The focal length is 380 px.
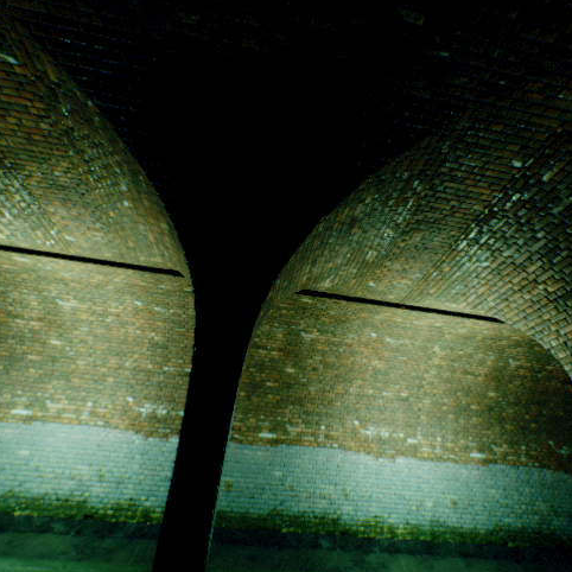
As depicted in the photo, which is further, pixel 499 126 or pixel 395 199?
pixel 395 199

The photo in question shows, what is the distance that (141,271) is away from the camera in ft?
22.7

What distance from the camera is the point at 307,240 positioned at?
429cm

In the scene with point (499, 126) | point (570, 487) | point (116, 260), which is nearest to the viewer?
point (499, 126)

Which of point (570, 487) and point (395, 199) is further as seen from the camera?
point (570, 487)

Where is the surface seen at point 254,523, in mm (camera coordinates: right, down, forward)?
(-610, 4817, 7593)

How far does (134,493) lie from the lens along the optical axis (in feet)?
25.2

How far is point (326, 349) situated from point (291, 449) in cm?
232

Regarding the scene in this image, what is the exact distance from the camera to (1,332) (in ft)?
27.6

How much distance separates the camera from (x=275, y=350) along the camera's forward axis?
8543 millimetres

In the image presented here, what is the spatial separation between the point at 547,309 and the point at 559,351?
64 centimetres

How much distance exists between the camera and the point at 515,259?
4.96 meters

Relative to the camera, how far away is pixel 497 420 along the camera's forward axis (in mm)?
8828

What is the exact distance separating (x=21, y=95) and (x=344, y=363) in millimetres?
7080

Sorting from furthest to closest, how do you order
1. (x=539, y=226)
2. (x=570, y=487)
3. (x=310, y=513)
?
(x=570, y=487)
(x=310, y=513)
(x=539, y=226)

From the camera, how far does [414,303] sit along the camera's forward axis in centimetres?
695

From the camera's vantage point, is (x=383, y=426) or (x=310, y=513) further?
(x=383, y=426)

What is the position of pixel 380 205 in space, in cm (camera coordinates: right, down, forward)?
(116, -97, 457)

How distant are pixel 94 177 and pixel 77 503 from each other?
20.7 ft

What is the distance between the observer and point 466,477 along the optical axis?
8.31 meters

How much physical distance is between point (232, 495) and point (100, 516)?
2.46 metres

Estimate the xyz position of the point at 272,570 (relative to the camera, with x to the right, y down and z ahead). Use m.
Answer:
(-0.22, 5.05, 6.61)

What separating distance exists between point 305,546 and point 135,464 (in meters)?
3.80
